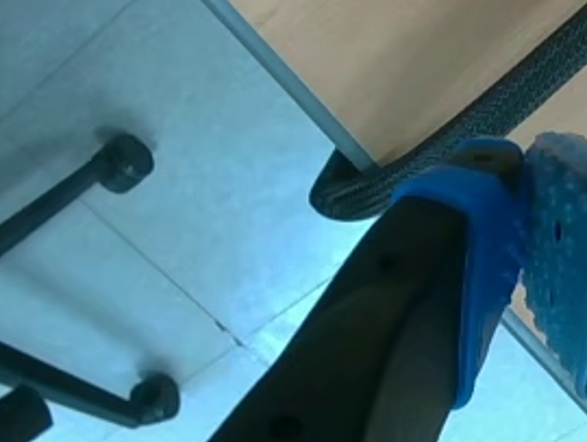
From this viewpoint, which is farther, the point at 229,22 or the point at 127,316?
the point at 127,316

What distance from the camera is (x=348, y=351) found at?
7.9 cm

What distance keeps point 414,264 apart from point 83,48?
3.411 ft

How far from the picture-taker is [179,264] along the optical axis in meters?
1.215

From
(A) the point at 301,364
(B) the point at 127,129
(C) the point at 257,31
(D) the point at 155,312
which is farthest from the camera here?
(D) the point at 155,312

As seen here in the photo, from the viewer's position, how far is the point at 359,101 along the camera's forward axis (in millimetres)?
292

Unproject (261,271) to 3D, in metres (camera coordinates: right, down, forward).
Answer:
(-0.039, 0.067, 1.198)

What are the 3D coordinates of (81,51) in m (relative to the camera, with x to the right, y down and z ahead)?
(-0.252, -0.207, 1.079)

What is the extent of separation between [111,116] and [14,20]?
0.158m

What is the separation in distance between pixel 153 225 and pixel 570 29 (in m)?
0.988

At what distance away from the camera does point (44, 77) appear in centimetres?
110.4

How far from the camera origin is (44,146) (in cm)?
115.5

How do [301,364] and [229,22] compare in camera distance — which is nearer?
[301,364]

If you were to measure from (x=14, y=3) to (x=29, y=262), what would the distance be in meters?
0.366

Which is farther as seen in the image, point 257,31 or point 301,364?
point 257,31

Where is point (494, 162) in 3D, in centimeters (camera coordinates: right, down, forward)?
(2.9, -0.8, 12.1)

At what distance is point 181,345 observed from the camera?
4.218ft

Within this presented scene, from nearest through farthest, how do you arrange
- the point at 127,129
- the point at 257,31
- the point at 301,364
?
the point at 301,364 → the point at 257,31 → the point at 127,129

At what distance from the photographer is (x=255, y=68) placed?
1055 mm

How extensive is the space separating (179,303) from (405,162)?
3.253 ft

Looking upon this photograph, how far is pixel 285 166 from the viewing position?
3.648ft

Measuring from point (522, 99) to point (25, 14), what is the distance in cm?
92.3

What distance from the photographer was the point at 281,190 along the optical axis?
1.131m
